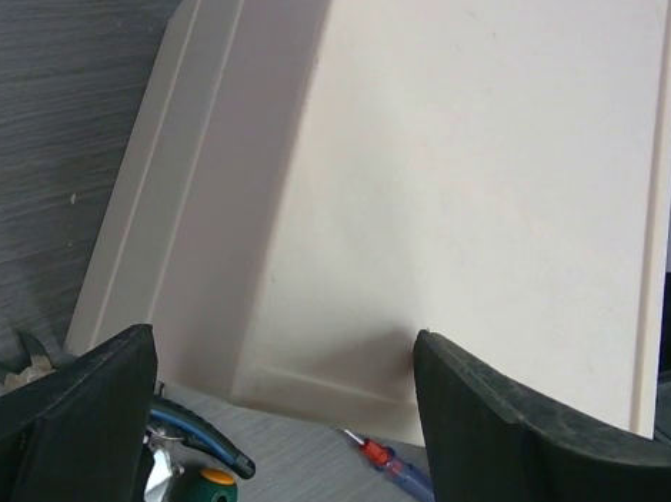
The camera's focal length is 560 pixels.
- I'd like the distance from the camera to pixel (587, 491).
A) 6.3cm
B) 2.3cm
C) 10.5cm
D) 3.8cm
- A)
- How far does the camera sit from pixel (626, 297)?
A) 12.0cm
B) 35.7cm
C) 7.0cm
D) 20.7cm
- D)
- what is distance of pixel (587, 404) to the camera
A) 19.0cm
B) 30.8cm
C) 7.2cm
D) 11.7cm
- A)
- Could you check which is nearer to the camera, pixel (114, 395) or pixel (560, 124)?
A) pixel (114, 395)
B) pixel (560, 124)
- A)
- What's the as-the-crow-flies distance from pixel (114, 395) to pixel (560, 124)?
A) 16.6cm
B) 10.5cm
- A)
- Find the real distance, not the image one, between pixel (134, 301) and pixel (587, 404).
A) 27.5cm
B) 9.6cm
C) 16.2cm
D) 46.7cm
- C)
